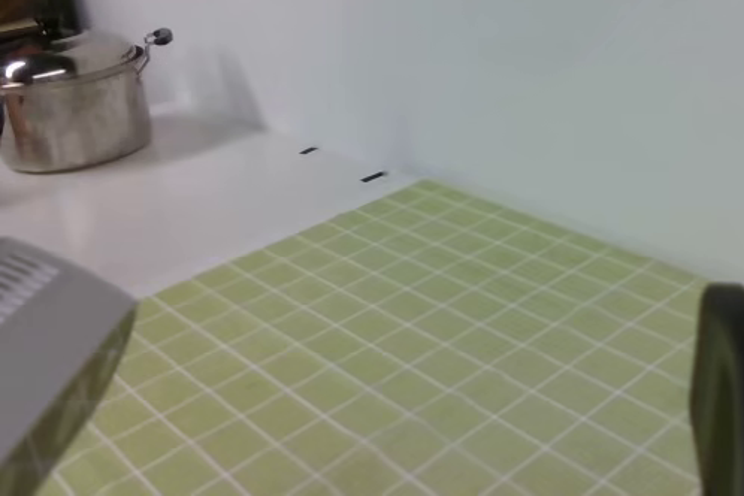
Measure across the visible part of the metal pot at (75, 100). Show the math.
Real size ≈ 18.8 cm
Opposite edges: (83, 33), (89, 165)
Apparent size = √((89 - 83)² + (165 - 33)²) = 132 px
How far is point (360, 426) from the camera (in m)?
0.637
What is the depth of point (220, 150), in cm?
121.9
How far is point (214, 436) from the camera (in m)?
0.637
